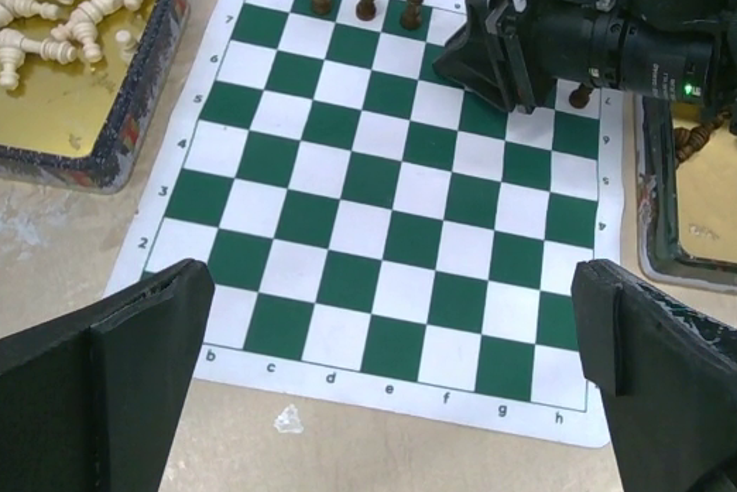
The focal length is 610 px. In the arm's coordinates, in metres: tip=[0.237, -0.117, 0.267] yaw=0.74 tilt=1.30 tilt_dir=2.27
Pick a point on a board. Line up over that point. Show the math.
Board: at (390, 214)
Spot straight below the gripper: (361, 395)
Gap right in the picture ≈ 0.013 m
Gap up in the picture ≈ 0.120 m
Picture right, in the arm's axes = (cos(yaw), sin(yaw)) = (cos(0.74), sin(0.74)) = (0.738, 0.674)
Picture up, in the arm's axes = (-sin(yaw), cos(yaw)) = (-0.674, 0.738)
Move = gap right * picture right + gap up * picture up = 0.013 * (0.738, 0.674) + 0.120 * (-0.674, 0.738) = (-0.071, 0.097) m
Target = tip + move = (0.237, -0.117) + (-0.071, 0.097) = (0.166, -0.020) m
Distance to move = sqrt((-0.071)^2 + 0.097^2) = 0.120 m
Lined up already (within 0.02 m)? 0.120 >= 0.02, so no
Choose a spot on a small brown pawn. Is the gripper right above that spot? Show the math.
Small brown pawn: at (366, 9)
Spot straight below the gripper: (361, 395)
Gap right in the picture ≈ -0.013 m
Gap up in the picture ≈ 0.287 m
Picture right, in the arm's axes = (cos(yaw), sin(yaw)) = (cos(0.74), sin(0.74)) = (0.738, 0.674)
Picture up, in the arm's axes = (-sin(yaw), cos(yaw)) = (-0.674, 0.738)
Move = gap right * picture right + gap up * picture up = -0.013 * (0.738, 0.674) + 0.287 * (-0.674, 0.738) = (-0.203, 0.203) m
Target = tip + move = (0.237, -0.117) + (-0.203, 0.203) = (0.034, 0.086) m
Distance to move = sqrt((-0.203)^2 + 0.203^2) = 0.287 m
Lined up (within 0.02 m)? 0.287 >= 0.02, so no
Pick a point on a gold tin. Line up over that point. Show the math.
Gold tin: at (50, 133)
Spot straight below the gripper: (361, 395)
Gap right in the picture ≈ -0.220 m
Gap up in the picture ≈ 0.161 m
Picture right, in the arm's axes = (cos(yaw), sin(yaw)) = (cos(0.74), sin(0.74)) = (0.738, 0.674)
Picture up, in the arm's axes = (-sin(yaw), cos(yaw)) = (-0.674, 0.738)
Move = gap right * picture right + gap up * picture up = -0.220 * (0.738, 0.674) + 0.161 * (-0.674, 0.738) = (-0.271, -0.029) m
Target = tip + move = (0.237, -0.117) + (-0.271, -0.029) = (-0.034, -0.146) m
Distance to move = sqrt((-0.271)^2 + (-0.029)^2) = 0.273 m
Lined up already (within 0.02 m)? 0.273 >= 0.02, so no
